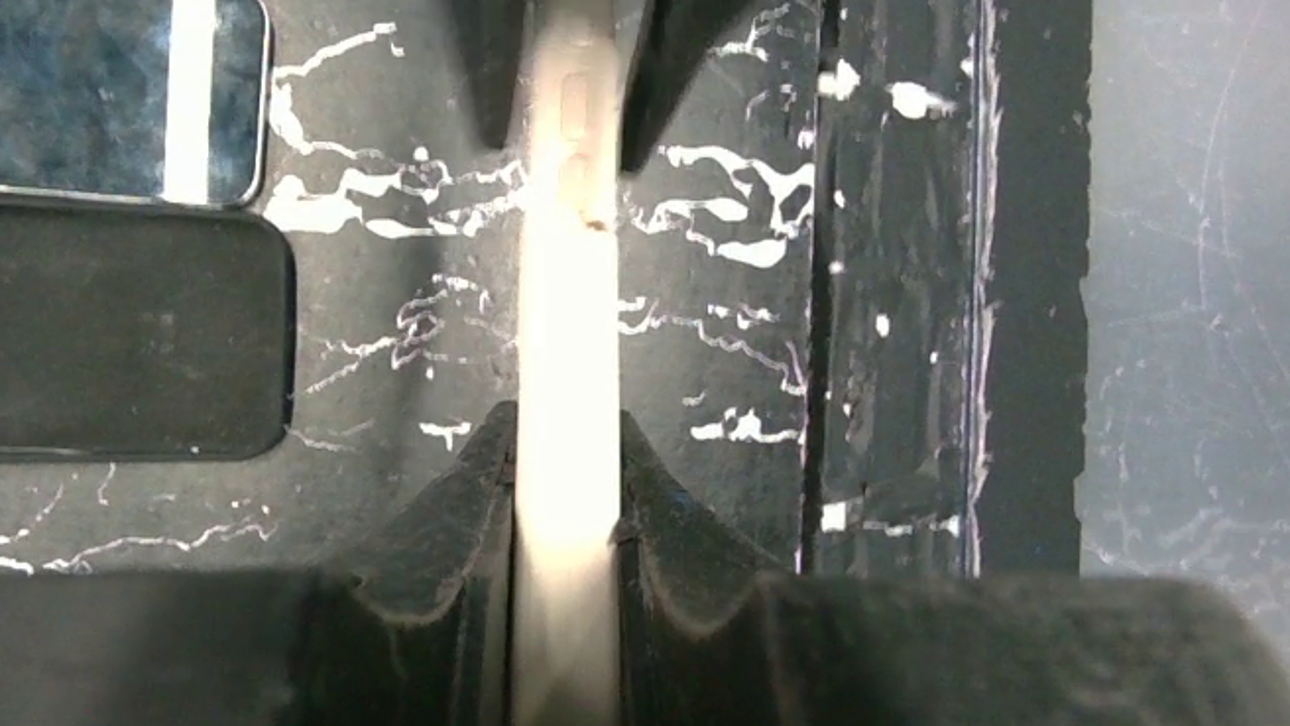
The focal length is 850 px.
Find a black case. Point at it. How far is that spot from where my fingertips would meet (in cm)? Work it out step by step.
Where the fingertips would meet: at (565, 424), depth: about 14.9 cm
Black case: at (69, 329), depth: about 24.7 cm
Ahead = object depth - fingertip depth = 24.7 - 14.9 = 9.8 cm
Right of the fingertips: about -14.7 cm
Down from the fingertips: about -1.6 cm
Straight-line distance = sqrt(ahead^2 + right^2 + down^2) = sqrt(9.8^2 + (-14.7)^2 + (-1.6)^2) = 17.7 cm
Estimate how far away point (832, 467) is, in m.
0.315
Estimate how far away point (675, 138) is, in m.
0.303
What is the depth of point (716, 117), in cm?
30.7
